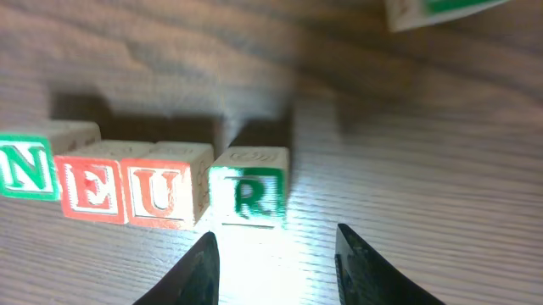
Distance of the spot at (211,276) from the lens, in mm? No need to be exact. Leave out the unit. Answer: 84
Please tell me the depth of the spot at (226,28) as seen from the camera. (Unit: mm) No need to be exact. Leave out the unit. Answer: 122
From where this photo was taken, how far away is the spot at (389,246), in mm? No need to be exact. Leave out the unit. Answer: 140
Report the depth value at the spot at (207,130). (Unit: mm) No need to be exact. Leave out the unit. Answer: 135
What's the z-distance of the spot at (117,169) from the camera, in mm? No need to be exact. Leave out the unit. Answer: 112
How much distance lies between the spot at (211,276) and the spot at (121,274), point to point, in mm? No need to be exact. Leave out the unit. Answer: 113
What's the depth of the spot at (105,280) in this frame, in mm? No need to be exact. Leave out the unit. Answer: 167
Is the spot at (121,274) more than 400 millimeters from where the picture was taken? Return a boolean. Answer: false
